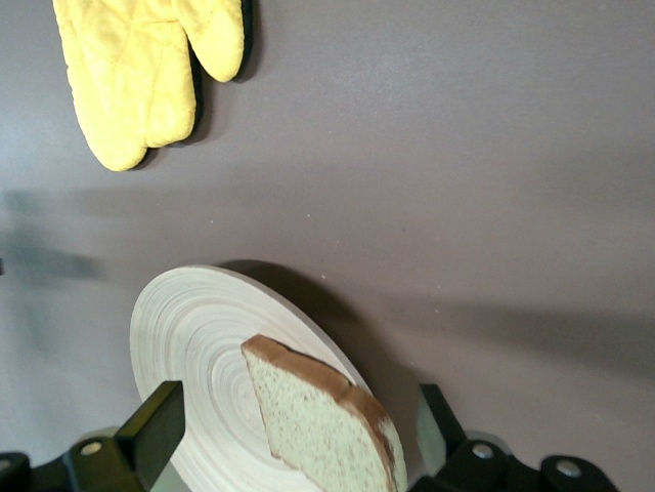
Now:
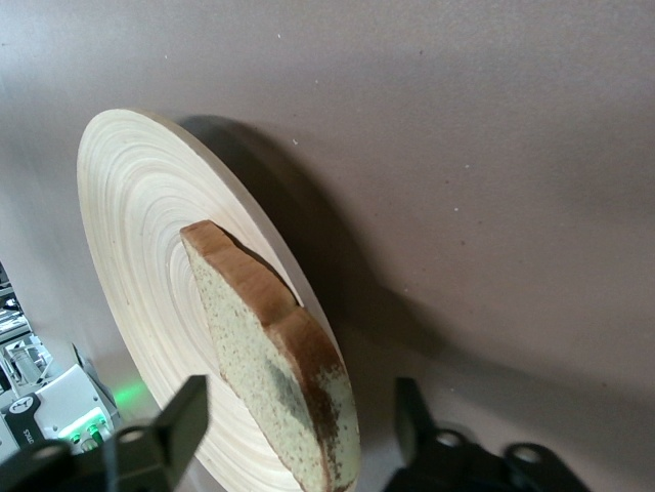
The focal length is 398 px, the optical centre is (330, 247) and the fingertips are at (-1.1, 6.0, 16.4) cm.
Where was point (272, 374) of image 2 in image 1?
[341, 434]
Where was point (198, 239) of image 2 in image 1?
[260, 350]
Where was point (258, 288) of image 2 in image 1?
[323, 377]
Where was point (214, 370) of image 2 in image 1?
[255, 454]
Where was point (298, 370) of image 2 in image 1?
[367, 424]
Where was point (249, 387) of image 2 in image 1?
[310, 454]
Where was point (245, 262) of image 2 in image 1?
[305, 361]
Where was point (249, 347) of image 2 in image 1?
[316, 421]
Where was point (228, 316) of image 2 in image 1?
[294, 402]
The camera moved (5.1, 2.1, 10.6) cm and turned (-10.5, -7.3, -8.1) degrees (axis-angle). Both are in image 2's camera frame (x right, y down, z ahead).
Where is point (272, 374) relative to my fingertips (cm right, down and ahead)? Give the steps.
Same point in image 1: (341, 434)
Lens distortion: small
Without the rotation = (341, 434) rotated by (10.5, 7.3, 8.1) degrees = (370, 355)
Parallax in x = 370 - 272 = 98 px
Pixels from centre = 370 - 330 = 40 px
Depth = (focal length * move right - pixels from centre * move ahead) / parallax = (398 * 5.1 - 40 * 10.6) / 98 = (2029.8 - 424) / 98 = 1605.8 / 98 = 16.4 cm
Right of the camera = (x - centre x) * depth / focal length = (272 - 330) * 16.4 / 398 = -2.4 cm
Down from the camera = (y - centre y) * depth / focal length = (374 - 247) * 16.4 / 398 = 5.2 cm
Offset = (right, down, depth) - fingertips = (-2.4, 5.2, 16.4) - (-1.1, 6.0, 16.4) = (-1.3, -0.8, 0.0) cm
Between the fingers? yes
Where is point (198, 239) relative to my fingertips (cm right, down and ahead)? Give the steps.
Same point in image 1: (260, 350)
Lens distortion: small
Without the rotation = (260, 350) rotated by (10.5, 7.3, 8.1) degrees = (304, 267)
Parallax in x = 304 - 198 = 106 px
Pixels from centre = 304 - 330 = -26 px
Depth = (focal length * move right - pixels from centre * move ahead) / parallax = (398 * 5.1 - (-26) * 10.6) / 106 = (2029.8 - (-275.6)) / 106 = 2305.4 / 106 = 21.7 cm
Right of the camera = (x - centre x) * depth / focal length = (198 - 330) * 21.7 / 398 = -7.2 cm
Down from the camera = (y - centre y) * depth / focal length = (239 - 247) * 21.7 / 398 = -0.4 cm
Offset = (right, down, depth) - fingertips = (-7.2, -0.4, 21.7) - (-1.1, 6.0, 16.4) = (-6.1, -6.4, 5.3) cm
Between the fingers? no
